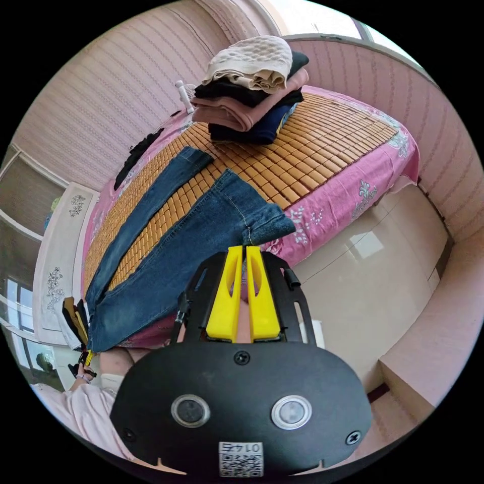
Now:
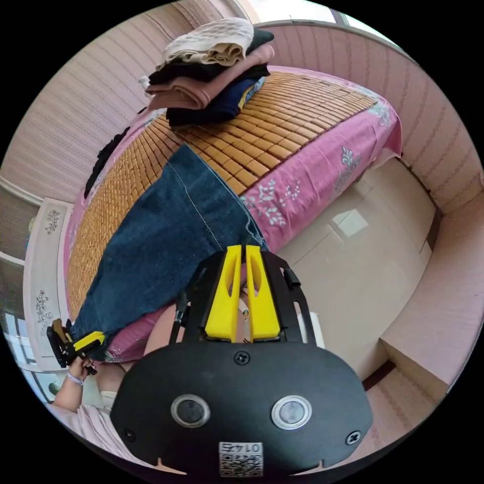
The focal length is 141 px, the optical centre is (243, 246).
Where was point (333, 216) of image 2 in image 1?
[350, 236]
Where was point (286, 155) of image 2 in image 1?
[314, 186]
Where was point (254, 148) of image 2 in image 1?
[289, 176]
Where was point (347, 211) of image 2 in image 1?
[364, 232]
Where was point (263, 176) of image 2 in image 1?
[295, 202]
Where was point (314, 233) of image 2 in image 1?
[330, 251]
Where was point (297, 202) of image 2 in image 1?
[319, 226]
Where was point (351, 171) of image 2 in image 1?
[367, 201]
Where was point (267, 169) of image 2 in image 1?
[298, 197]
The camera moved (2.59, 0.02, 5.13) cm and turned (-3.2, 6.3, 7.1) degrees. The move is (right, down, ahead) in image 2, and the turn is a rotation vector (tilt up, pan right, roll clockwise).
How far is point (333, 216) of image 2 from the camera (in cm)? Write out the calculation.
Match in image 1: (350, 236)
Lens distortion: too large to triangulate
Depth by eye: about 60.3 cm
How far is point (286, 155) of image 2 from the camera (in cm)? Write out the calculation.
Match in image 1: (314, 186)
Lens distortion: too large to triangulate
Depth by eye: about 18.4 cm
